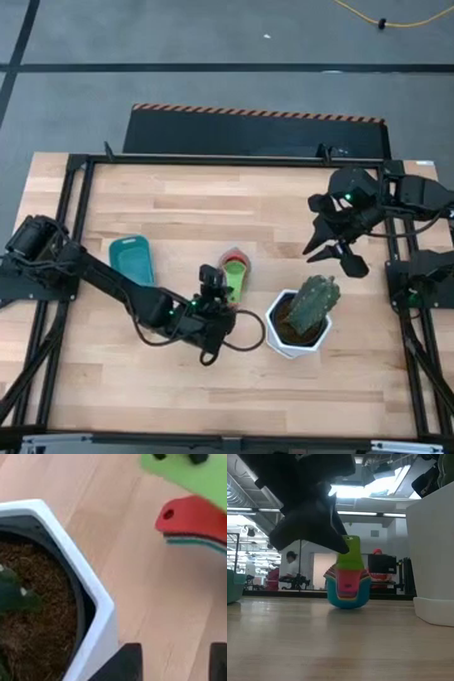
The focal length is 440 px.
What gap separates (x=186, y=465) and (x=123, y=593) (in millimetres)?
123

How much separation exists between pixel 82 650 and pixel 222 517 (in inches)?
6.03

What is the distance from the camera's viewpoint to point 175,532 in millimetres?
316

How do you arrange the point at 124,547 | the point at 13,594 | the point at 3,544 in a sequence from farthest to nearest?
1. the point at 124,547
2. the point at 3,544
3. the point at 13,594

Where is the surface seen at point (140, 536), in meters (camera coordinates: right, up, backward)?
(0.024, 0.026, -0.375)

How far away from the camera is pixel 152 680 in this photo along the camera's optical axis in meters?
0.32

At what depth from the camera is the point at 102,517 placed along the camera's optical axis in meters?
0.39

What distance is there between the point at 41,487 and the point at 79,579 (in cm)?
22.2

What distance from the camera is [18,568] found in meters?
0.23

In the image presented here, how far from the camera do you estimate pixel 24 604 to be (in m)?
0.21

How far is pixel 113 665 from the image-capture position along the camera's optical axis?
86 millimetres

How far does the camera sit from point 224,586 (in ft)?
1.11

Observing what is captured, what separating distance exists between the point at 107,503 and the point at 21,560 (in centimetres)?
17.5

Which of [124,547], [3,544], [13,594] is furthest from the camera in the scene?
[124,547]

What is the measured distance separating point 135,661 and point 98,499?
32.1 centimetres

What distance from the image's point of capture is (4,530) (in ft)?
0.78

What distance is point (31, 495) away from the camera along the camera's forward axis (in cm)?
41.6

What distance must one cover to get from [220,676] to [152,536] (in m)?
0.28

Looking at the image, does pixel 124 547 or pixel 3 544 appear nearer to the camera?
pixel 3 544

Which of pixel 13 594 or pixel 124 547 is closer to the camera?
pixel 13 594

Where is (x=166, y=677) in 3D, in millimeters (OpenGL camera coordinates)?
(39, -81, -315)

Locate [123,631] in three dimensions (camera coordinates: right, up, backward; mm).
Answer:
(8, -50, -338)
